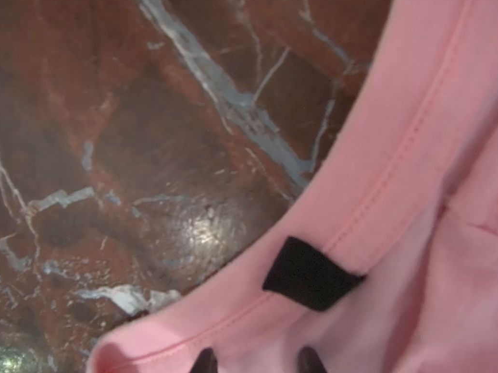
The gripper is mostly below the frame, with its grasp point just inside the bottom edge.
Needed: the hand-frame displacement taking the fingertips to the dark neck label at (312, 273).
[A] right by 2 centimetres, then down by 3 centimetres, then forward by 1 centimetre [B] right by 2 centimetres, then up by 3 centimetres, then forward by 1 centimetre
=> [B]
